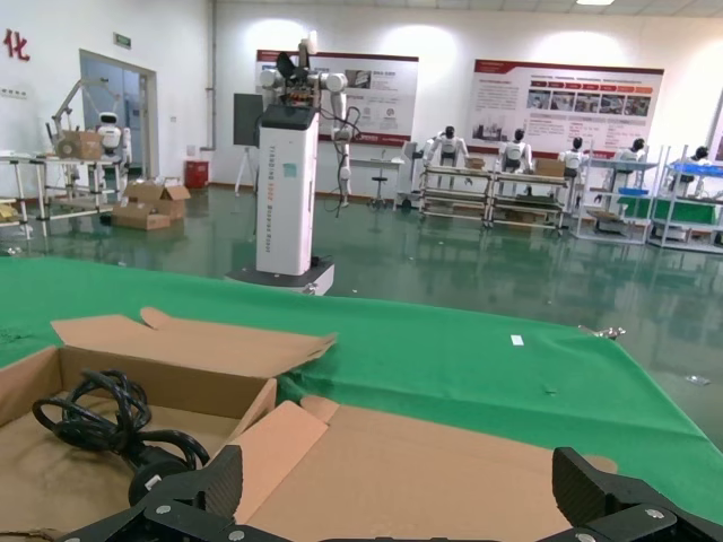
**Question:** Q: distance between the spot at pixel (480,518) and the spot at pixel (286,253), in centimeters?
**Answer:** 235.1 centimeters

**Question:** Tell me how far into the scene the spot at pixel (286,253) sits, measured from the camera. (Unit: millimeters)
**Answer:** 2599 millimeters

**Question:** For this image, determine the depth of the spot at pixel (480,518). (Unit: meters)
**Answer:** 0.332 meters

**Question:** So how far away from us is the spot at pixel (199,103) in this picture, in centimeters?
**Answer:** 693.5 centimeters

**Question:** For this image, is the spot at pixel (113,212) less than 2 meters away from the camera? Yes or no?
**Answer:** no

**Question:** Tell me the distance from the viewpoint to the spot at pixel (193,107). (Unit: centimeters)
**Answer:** 685.3 centimeters

